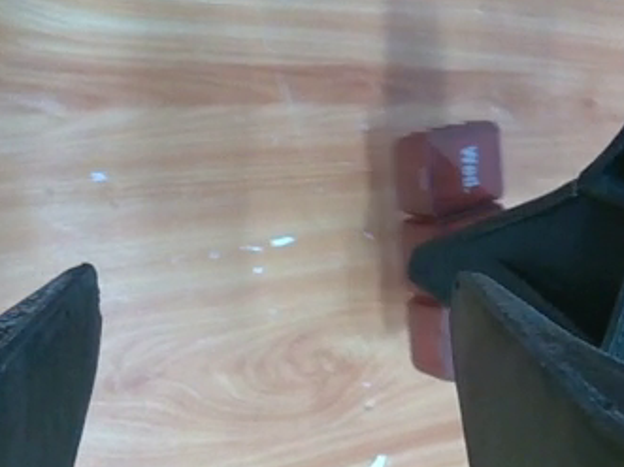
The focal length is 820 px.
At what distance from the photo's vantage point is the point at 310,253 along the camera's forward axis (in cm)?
29.2

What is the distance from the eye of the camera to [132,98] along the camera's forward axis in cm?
24.7

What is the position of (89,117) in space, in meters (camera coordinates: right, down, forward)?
(-0.066, -0.035, 0.240)

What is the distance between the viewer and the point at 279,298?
0.938ft

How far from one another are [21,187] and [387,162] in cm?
13.7

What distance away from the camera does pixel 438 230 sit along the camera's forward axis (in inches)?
11.17

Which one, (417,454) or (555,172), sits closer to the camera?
(417,454)

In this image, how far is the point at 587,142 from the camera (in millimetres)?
377

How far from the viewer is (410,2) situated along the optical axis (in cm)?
30.8

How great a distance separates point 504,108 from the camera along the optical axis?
13.51 inches

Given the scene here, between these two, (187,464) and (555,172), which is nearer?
(187,464)

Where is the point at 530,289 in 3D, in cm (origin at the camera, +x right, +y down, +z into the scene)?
(6.1, 1.5, 23.3)

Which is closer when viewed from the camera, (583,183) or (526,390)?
(526,390)

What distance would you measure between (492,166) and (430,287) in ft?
0.168

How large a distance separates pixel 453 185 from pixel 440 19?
0.079 meters

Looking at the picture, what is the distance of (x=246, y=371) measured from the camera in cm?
28.0

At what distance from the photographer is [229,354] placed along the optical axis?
276 mm

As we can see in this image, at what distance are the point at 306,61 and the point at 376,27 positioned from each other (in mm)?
34

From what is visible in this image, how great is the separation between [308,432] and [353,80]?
129 millimetres

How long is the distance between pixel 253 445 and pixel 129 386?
0.176 feet

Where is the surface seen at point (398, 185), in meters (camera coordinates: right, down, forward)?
(0.032, -0.018, 0.300)

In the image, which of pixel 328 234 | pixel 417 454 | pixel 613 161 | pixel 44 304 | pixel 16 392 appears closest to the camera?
pixel 16 392

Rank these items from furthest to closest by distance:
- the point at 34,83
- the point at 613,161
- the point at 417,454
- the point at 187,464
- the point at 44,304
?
the point at 417,454, the point at 187,464, the point at 34,83, the point at 613,161, the point at 44,304
